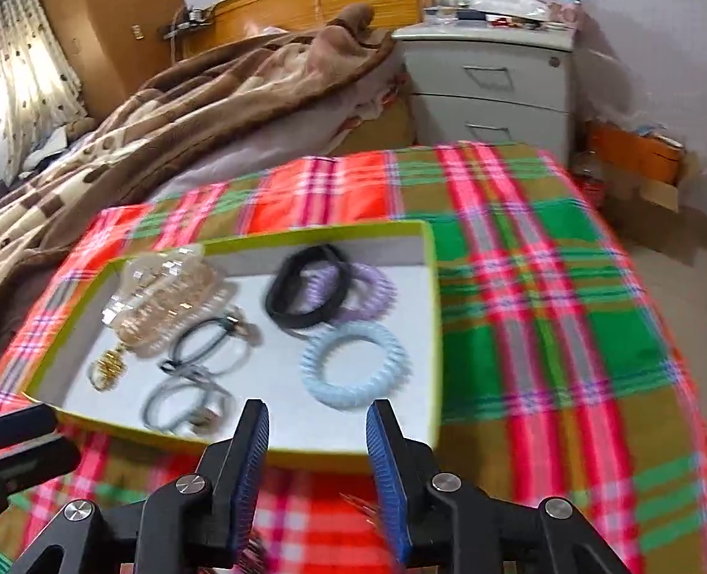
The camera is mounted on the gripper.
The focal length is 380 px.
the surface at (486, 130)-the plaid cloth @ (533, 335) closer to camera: The plaid cloth @ (533, 335).
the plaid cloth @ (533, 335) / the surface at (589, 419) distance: 0.059 m.
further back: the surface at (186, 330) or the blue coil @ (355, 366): The surface at (186, 330).
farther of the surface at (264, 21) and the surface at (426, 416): The surface at (264, 21).
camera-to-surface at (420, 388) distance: 0.188 m.
